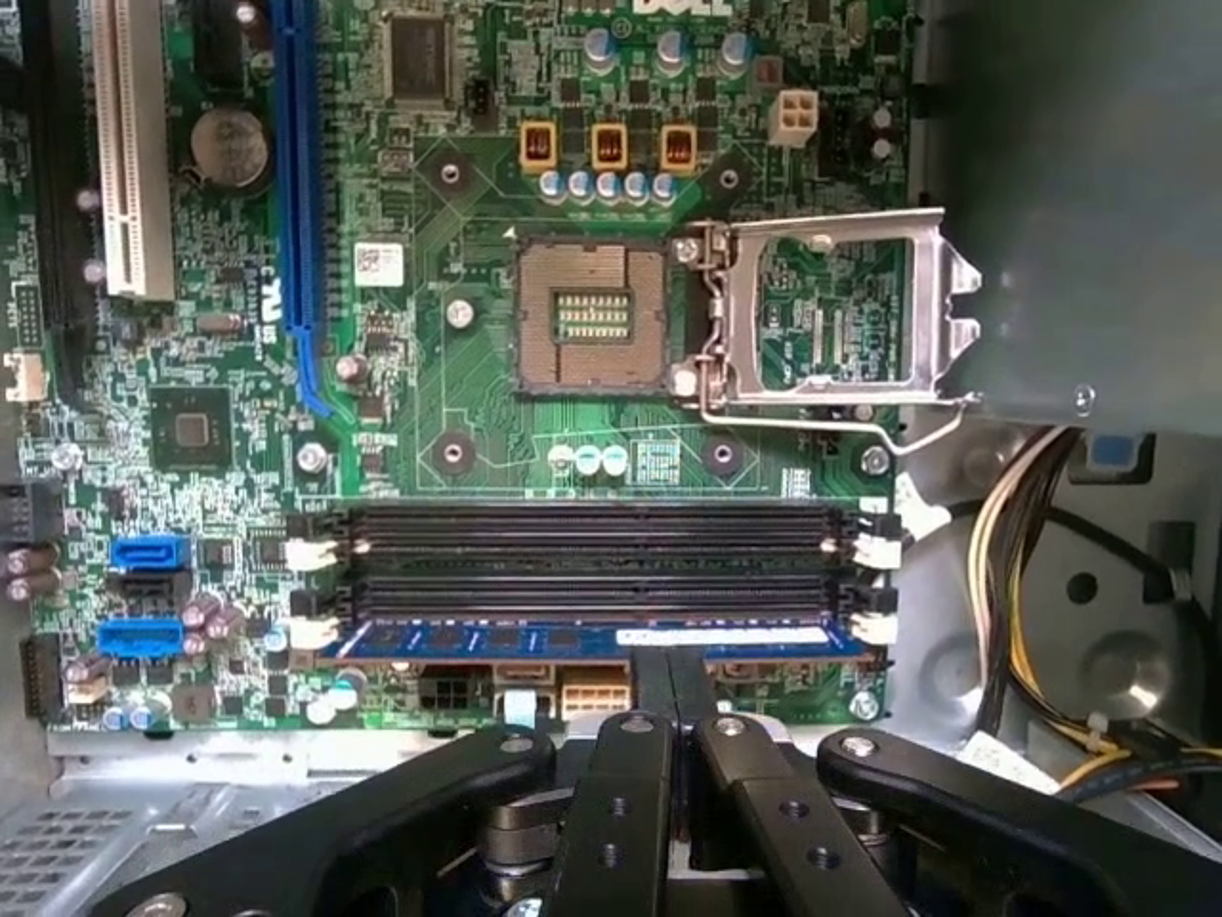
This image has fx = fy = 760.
### In this image, is the processor socket narrower than 3.2 in?
yep

### So how far away from us is the green motherboard in this picture (inches)?
8.2 in

### need distance the ram at x=594, y=637 to the white latches at x=877, y=623
(in inches)
2.9 in

